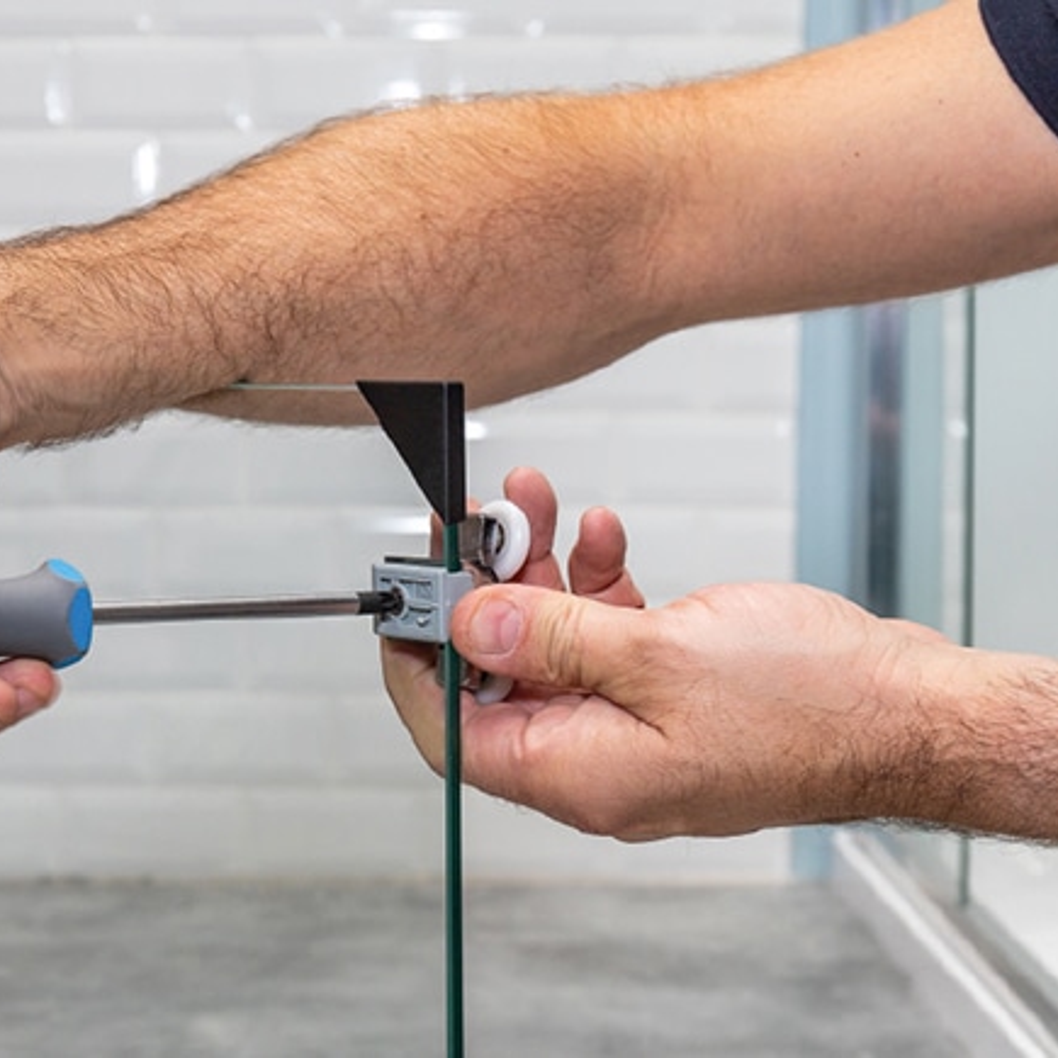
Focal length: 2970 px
Operator: What is the longest dimension of the screwdriver shaft? Roughly is fine.
Robot: 8 centimetres
Operator: From the camera, how far is the screwdriver shaft? Roughly is fine.
Robot: 81 centimetres
